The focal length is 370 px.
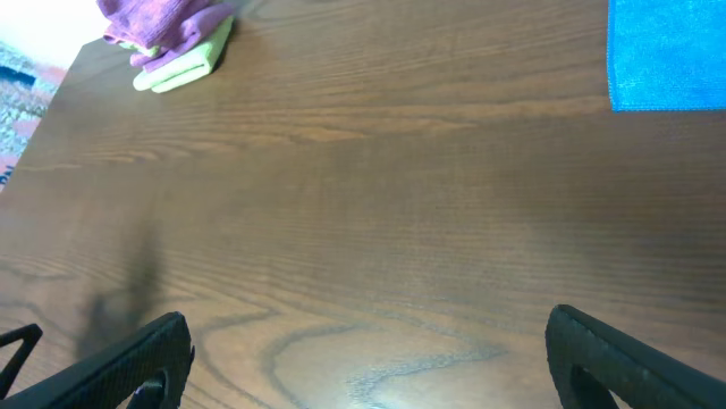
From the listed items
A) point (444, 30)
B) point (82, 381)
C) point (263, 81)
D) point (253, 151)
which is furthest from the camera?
point (263, 81)

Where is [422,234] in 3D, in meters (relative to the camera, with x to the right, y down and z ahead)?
(0.052, 0.026, 0.302)

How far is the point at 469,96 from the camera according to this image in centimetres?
33.0

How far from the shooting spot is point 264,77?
48.4cm

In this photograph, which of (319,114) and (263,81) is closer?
(319,114)

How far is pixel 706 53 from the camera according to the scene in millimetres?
252

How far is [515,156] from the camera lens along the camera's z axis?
11.44 inches

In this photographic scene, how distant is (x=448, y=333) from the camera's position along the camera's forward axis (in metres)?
0.265

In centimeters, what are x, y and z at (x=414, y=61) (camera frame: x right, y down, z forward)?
(5.6, -14.4, 37.5)

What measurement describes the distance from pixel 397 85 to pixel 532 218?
0.622 feet

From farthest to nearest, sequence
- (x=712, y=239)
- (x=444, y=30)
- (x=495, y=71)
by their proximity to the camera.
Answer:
(x=444, y=30), (x=495, y=71), (x=712, y=239)

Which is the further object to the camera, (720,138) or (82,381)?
(720,138)

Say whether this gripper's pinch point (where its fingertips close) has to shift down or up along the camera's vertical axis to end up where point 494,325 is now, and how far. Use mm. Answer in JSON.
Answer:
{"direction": "down", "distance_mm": 49}

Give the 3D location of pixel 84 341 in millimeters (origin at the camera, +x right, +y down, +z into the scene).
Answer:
(-341, 171, 452)

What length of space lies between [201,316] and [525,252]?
1.034 ft

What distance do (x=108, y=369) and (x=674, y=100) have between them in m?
0.337

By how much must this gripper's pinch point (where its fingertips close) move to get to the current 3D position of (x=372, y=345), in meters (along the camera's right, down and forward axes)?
(0.010, 0.076, 0.191)

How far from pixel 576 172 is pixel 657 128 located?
0.058m

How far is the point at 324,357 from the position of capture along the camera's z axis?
0.986 ft

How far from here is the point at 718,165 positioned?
22.8 cm

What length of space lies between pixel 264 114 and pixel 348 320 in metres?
0.277

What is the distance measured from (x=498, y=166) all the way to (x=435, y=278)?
10.3 cm

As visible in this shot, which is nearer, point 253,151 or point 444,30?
point 444,30

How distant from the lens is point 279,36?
0.504 m

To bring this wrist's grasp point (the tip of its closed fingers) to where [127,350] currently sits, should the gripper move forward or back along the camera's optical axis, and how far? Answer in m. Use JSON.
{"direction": "back", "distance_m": 0.020}

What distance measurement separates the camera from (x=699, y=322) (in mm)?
206

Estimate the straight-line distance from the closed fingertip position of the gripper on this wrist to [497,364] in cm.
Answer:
18.9
